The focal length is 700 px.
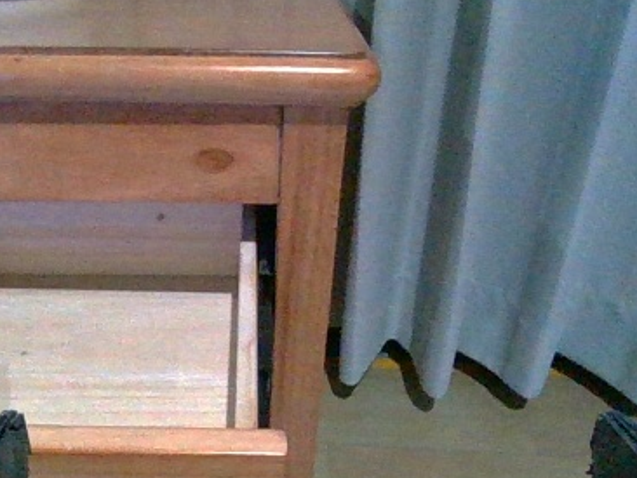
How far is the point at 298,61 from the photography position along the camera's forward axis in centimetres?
39.3

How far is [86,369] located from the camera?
450mm

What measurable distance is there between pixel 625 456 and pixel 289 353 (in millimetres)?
400

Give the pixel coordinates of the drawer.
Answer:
(42, 458)

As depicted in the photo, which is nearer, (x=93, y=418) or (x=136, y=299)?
(x=93, y=418)

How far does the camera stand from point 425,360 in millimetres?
880

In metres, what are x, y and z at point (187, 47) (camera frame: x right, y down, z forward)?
(-0.075, -0.108, 0.394)

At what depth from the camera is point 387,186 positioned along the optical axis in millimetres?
785

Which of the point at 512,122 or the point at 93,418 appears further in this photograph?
the point at 512,122

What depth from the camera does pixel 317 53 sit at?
0.399 meters

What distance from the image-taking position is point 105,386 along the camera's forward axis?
43.8cm

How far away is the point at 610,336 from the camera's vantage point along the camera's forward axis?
90.7 centimetres

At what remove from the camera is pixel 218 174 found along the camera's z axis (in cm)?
42.5

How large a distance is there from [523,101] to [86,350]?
51.8 cm

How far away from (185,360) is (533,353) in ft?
1.745

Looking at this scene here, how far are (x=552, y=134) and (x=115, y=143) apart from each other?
52.7 centimetres

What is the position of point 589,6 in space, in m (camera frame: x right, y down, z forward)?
(0.262, -0.227, 0.718)

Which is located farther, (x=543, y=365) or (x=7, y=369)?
(x=543, y=365)
